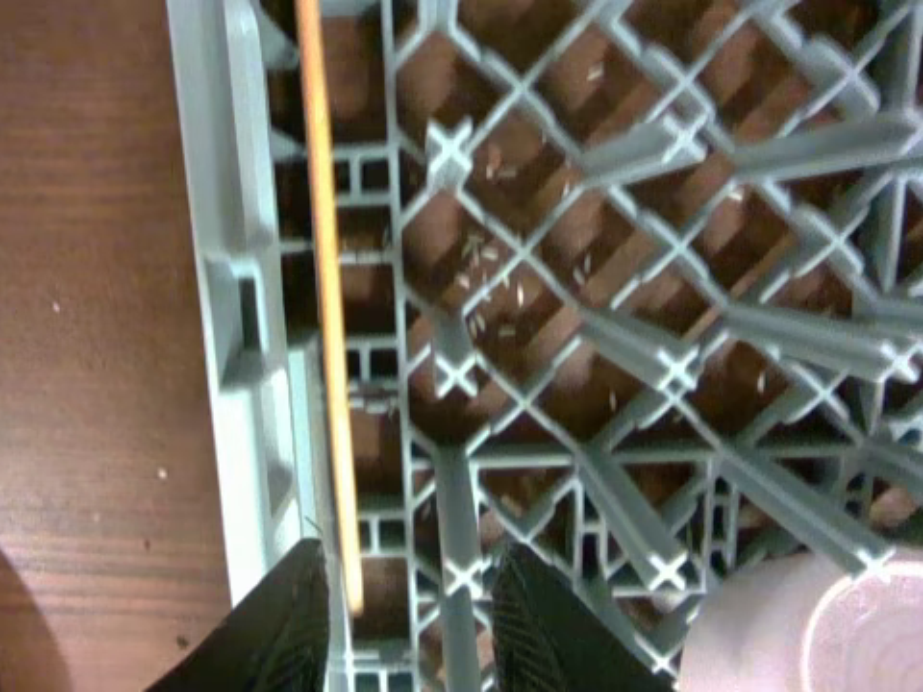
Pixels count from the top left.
Q: Which image half, right or left, should the arm drop a lid in so it is on the other side from the part of the dishwasher rack at column 233, row 289?
A: right
Q: If only the right half of the picture were blacked out, would the small white bowl at column 897, row 616 be mostly blacked out too?
A: yes
